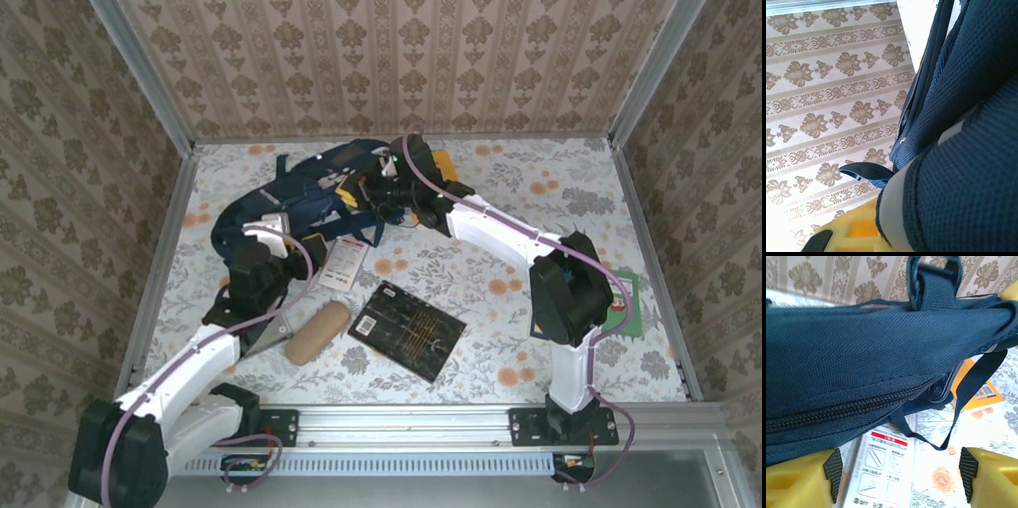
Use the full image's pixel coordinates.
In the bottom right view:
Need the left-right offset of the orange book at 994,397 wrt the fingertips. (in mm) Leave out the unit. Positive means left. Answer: -208
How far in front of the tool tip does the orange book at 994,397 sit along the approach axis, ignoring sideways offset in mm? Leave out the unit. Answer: 317
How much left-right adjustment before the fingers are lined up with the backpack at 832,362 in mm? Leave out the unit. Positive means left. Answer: +22
